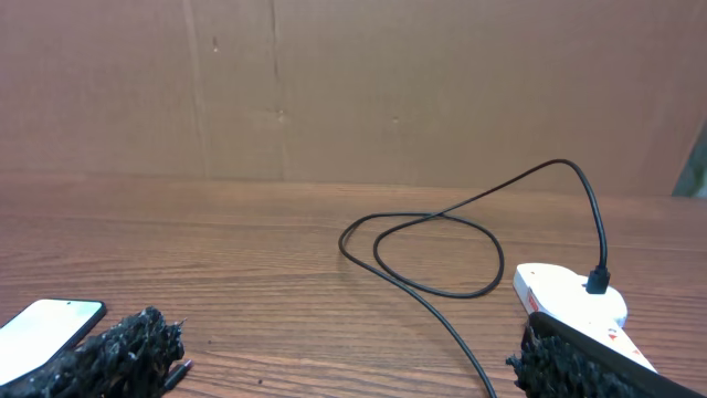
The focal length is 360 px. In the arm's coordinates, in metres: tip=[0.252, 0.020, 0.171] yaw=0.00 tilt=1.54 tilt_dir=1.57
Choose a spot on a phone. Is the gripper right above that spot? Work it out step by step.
Phone: at (55, 322)
Where the gripper would land: below the picture
Gap right in the picture ≈ -0.272 m
Gap up in the picture ≈ 0.170 m
Picture right, in the arm's axes = (cos(yaw), sin(yaw)) = (cos(0.00), sin(0.00)) = (1.000, 0.000)
Picture up, in the arm's axes = (-sin(yaw), cos(yaw)) = (0.000, 1.000)
Move = gap right × picture right + gap up × picture up = -0.272 × (1.000, 0.000) + 0.170 × (0.000, 1.000) = (-0.272, 0.170) m
Target = tip + move = (0.252, 0.020) + (-0.272, 0.170) = (-0.020, 0.190) m
Distance to move = √((-0.272)² + 0.170²) = 0.321 m
Lined up (within 0.02 m)? 0.321 ≥ 0.02, so no
